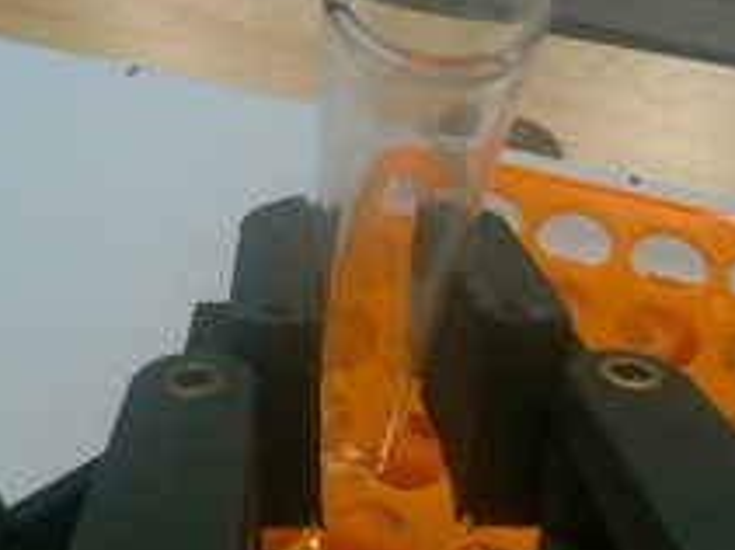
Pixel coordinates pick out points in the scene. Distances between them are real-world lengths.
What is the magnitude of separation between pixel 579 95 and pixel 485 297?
0.882 feet

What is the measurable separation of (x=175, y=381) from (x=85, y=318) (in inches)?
6.98

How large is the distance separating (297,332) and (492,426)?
0.023 m

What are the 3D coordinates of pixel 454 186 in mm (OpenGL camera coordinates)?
(8, 8, -73)

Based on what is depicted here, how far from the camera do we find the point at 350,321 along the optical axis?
0.292ft

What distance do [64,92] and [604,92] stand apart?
22.6 cm

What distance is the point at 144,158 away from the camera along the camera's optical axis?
0.915ft

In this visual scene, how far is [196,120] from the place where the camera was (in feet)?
0.955

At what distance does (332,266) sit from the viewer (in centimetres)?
8.4

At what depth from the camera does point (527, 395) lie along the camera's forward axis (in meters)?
0.081

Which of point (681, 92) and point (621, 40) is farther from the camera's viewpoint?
point (621, 40)

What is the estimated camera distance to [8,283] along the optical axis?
243 mm

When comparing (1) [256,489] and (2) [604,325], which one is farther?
(2) [604,325]

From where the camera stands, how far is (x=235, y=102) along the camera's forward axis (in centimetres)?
29.8

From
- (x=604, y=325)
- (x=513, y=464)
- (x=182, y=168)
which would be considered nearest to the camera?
(x=513, y=464)

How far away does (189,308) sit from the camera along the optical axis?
0.238 meters

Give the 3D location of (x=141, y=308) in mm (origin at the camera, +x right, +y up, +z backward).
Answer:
(-72, -11, -237)

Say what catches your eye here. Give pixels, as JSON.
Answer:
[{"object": "clear test tube", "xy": [423, 116]}]
